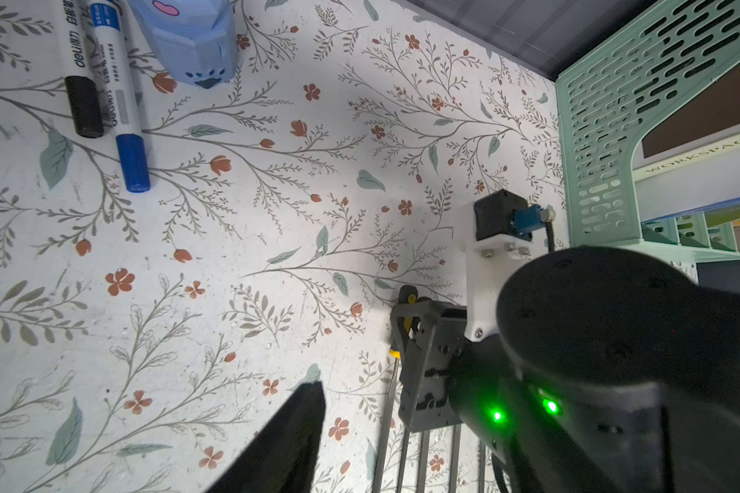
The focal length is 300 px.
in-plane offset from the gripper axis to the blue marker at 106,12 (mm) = left by 219, up by 122
